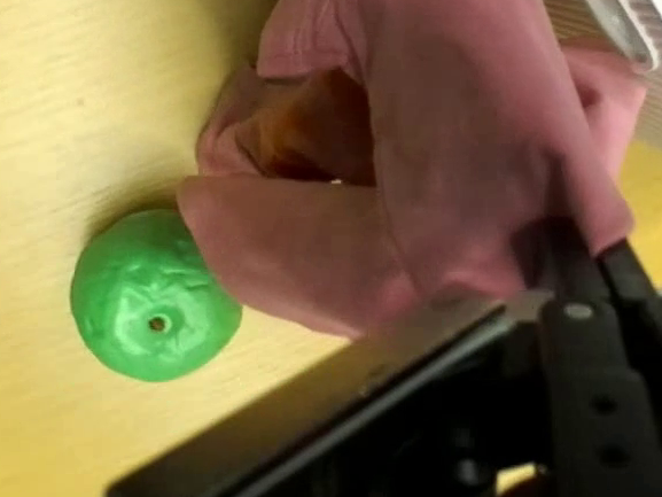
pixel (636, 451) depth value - 8.8 centimetres.
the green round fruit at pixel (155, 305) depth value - 37.8 centimetres.
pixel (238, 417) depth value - 10.6 centimetres.
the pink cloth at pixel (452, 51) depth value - 17.0 centimetres.
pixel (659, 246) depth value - 48.9 centimetres.
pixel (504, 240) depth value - 16.6 centimetres.
